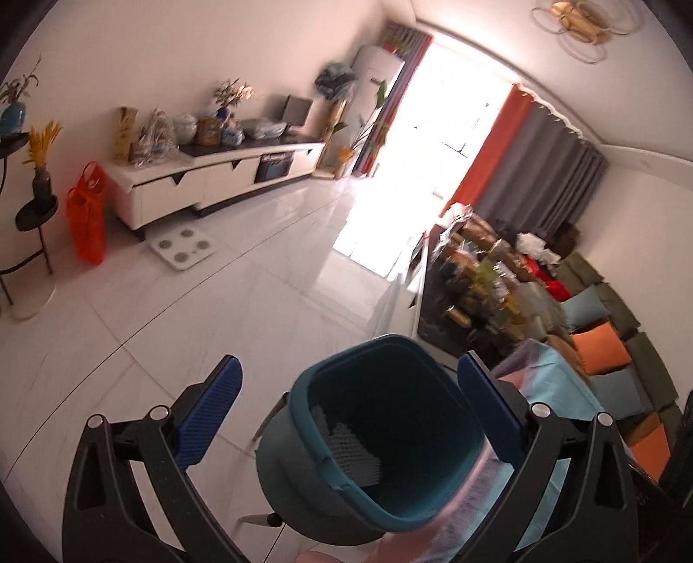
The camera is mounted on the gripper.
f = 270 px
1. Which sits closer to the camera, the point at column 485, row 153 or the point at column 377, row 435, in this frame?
point at column 377, row 435
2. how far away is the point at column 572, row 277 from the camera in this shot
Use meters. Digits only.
2.04
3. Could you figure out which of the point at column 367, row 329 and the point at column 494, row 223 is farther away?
point at column 494, row 223
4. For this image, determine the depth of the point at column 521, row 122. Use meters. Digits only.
2.43
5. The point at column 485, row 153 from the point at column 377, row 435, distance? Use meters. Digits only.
3.56
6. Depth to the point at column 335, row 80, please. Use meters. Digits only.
2.24
